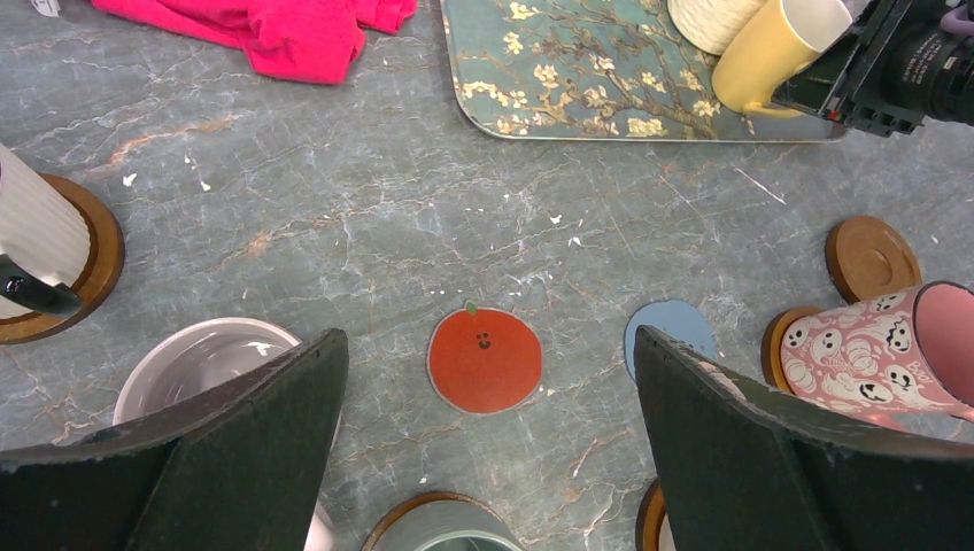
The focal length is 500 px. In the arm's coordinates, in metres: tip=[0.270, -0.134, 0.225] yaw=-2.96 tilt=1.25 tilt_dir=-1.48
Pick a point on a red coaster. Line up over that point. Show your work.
Red coaster: at (485, 347)
Going straight down, the gripper lands at: (411, 407)
Offset right in the picture: about 0.052 m
Offset up in the picture: about 0.044 m
Picture right, in the arm's axes = (cos(yaw), sin(yaw)) = (cos(-2.96), sin(-2.96)) = (-0.984, -0.181)
Picture up, in the arm's axes = (-sin(yaw), cos(yaw)) = (0.181, -0.984)
Move = offset right * picture right + offset up * picture up = 0.052 * (-0.984, -0.181) + 0.044 * (0.181, -0.984) = (-0.043, -0.053) m
Target = tip + move = (0.270, -0.134) + (-0.043, -0.053) = (0.227, -0.187) m
Length of the move = sqrt((-0.043)^2 + (-0.053)^2) = 0.068 m
Already lined up (within 0.02 m)? 0.068 >= 0.02, so no
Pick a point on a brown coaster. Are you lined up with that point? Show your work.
Brown coaster: at (29, 327)
Going straight down, the gripper lands at: (411, 407)
Offset right in the picture: about -0.227 m
Offset up in the picture: about 0.039 m
Picture right, in the arm's axes = (cos(yaw), sin(yaw)) = (cos(-2.96), sin(-2.96)) = (-0.984, -0.181)
Picture up, in the arm's axes = (-sin(yaw), cos(yaw)) = (0.181, -0.984)
Move = offset right * picture right + offset up * picture up = -0.227 * (-0.984, -0.181) + 0.039 * (0.181, -0.984) = (0.230, 0.003) m
Target = tip + move = (0.270, -0.134) + (0.230, 0.003) = (0.500, -0.131) m
Length of the move = sqrt(0.230^2 + 0.003^2) = 0.230 m
Lined up (within 0.02 m)? 0.230 >= 0.02, so no
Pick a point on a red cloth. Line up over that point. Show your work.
Red cloth: at (299, 37)
Going straight down, the gripper lands at: (411, 407)
Offset right in the picture: about -0.102 m
Offset up in the picture: about 0.261 m
Picture right, in the arm's axes = (cos(yaw), sin(yaw)) = (cos(-2.96), sin(-2.96)) = (-0.984, -0.181)
Picture up, in the arm's axes = (-sin(yaw), cos(yaw)) = (0.181, -0.984)
Move = offset right * picture right + offset up * picture up = -0.102 * (-0.984, -0.181) + 0.261 * (0.181, -0.984) = (0.148, -0.238) m
Target = tip + move = (0.270, -0.134) + (0.148, -0.238) = (0.418, -0.372) m
Length of the move = sqrt(0.148^2 + (-0.238)^2) = 0.280 m
Already lined up (within 0.02 m)? 0.280 >= 0.02, so no
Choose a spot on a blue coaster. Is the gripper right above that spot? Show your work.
Blue coaster: at (671, 316)
Going straight down, the gripper lands at: (411, 407)
Offset right in the picture: about 0.215 m
Offset up in the picture: about 0.079 m
Picture right, in the arm's axes = (cos(yaw), sin(yaw)) = (cos(-2.96), sin(-2.96)) = (-0.984, -0.181)
Picture up, in the arm's axes = (-sin(yaw), cos(yaw)) = (0.181, -0.984)
Move = offset right * picture right + offset up * picture up = 0.215 * (-0.984, -0.181) + 0.079 * (0.181, -0.984) = (-0.197, -0.117) m
Target = tip + move = (0.270, -0.134) + (-0.197, -0.117) = (0.073, -0.251) m
Length of the move = sqrt((-0.197)^2 + (-0.117)^2) = 0.229 m
Lined up (within 0.02 m)? 0.229 >= 0.02, so no
